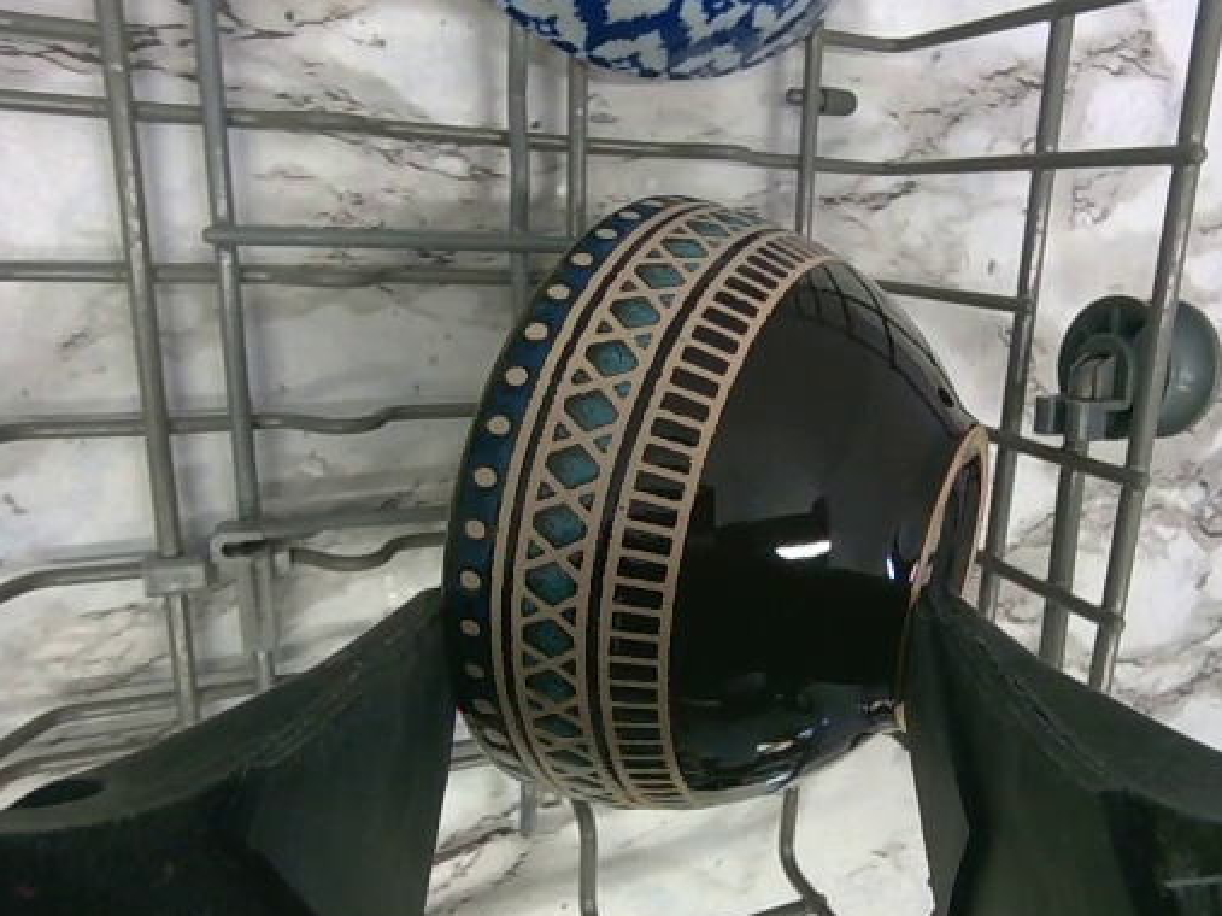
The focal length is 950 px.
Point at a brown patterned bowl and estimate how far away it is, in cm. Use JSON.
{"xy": [724, 464], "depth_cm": 12.7}
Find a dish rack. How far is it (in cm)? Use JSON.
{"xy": [242, 553], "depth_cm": 18.9}
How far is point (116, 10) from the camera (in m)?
0.163
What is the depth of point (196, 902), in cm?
7.4
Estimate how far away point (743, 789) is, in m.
0.145
